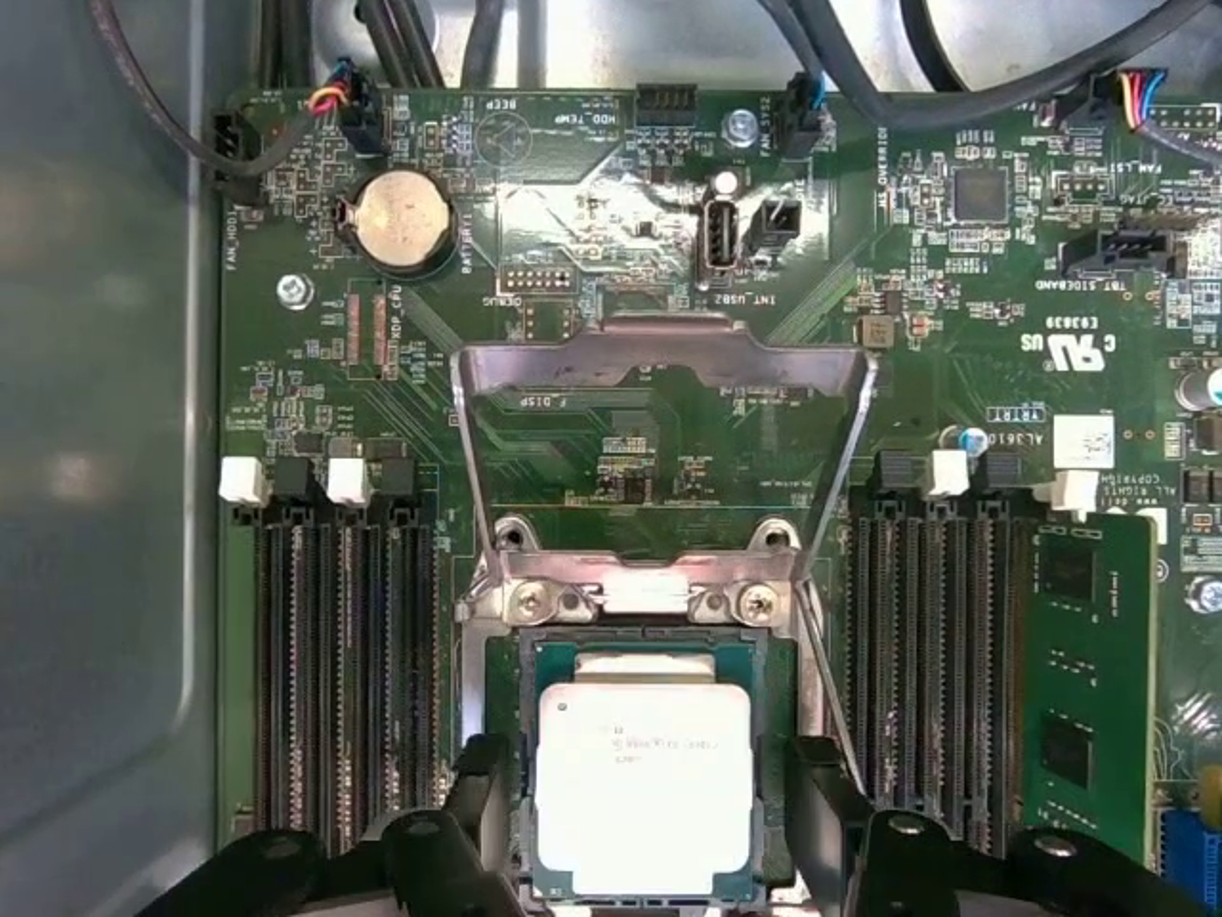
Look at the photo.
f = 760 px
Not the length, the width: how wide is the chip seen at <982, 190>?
Roughly 1.2 centimeters

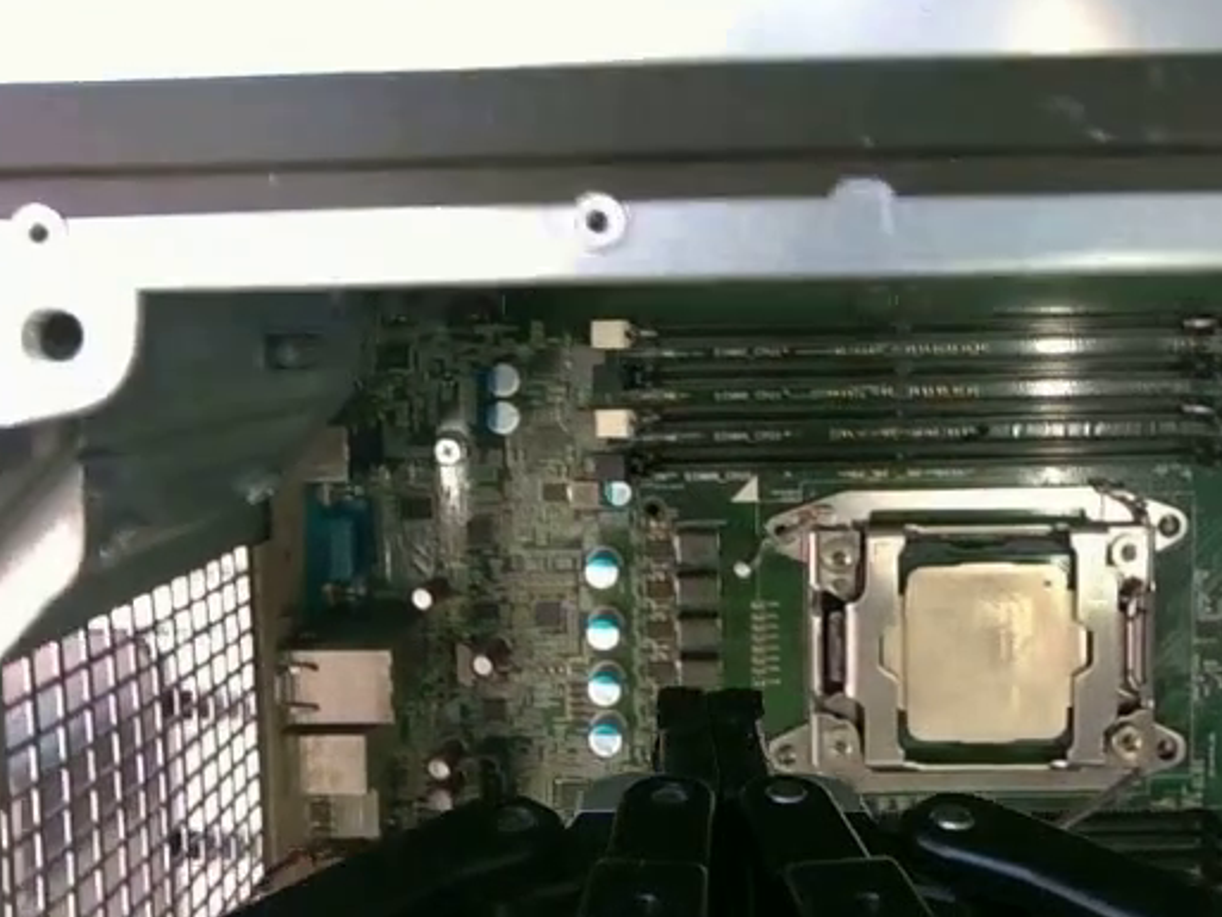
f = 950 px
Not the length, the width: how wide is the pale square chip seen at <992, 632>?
Roughly 4.4 centimeters

